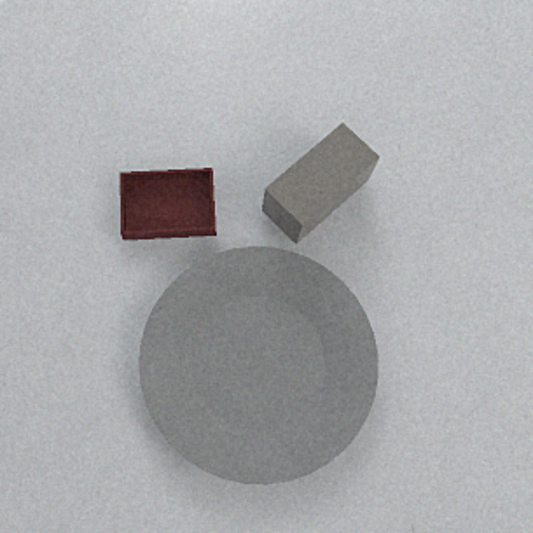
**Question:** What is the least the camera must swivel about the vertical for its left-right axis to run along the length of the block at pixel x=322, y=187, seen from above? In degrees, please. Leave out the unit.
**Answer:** 44

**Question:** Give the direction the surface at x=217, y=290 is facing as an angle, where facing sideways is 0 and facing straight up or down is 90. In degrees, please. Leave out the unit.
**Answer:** 73

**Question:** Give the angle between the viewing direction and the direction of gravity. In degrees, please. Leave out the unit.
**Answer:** 19

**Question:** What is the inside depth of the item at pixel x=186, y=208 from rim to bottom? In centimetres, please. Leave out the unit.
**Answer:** 1.4

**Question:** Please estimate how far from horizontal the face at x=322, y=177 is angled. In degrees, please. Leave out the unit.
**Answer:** 0

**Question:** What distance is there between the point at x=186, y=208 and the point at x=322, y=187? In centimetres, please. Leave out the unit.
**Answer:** 13.8

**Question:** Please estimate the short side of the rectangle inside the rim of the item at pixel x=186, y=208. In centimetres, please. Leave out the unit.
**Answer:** 6.0

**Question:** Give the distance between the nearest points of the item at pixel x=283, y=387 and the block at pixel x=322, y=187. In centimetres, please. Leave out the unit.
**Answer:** 1.4

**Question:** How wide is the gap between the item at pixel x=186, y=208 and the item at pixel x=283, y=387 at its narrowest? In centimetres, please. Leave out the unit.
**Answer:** 2.3

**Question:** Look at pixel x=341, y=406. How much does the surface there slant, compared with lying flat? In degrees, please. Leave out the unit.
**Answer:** 14

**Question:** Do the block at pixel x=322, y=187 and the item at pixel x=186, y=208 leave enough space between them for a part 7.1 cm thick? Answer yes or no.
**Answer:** No.

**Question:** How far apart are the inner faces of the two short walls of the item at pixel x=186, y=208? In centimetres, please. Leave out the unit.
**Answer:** 8.6

